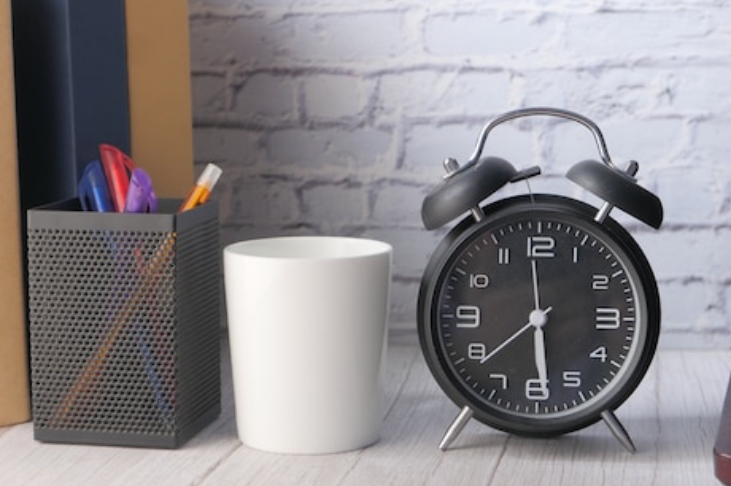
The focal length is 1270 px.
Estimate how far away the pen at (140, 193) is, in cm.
86.5
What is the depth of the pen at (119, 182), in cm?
88.2
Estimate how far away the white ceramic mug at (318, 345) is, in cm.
84.0
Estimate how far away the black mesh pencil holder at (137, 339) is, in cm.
84.9
